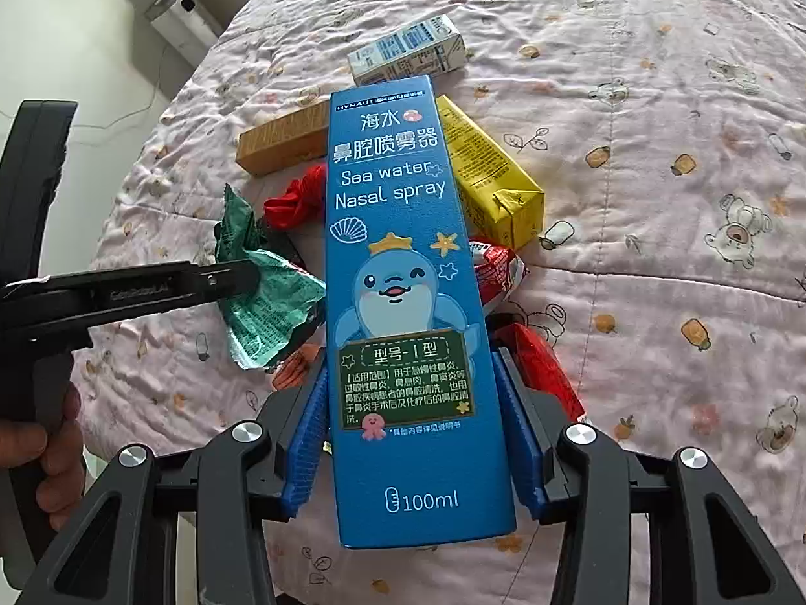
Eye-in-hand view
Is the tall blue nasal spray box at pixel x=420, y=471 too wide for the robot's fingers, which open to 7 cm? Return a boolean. False
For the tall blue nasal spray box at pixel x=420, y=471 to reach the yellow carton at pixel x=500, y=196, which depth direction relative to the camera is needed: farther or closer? Farther
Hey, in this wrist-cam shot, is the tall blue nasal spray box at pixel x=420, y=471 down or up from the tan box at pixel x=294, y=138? Down
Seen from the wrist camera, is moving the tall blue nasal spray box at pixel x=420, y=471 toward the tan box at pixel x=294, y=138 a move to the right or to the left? Left
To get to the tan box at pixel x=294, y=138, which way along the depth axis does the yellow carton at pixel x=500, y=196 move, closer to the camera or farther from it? Farther
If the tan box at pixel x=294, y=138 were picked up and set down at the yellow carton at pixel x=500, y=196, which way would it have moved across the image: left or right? Right
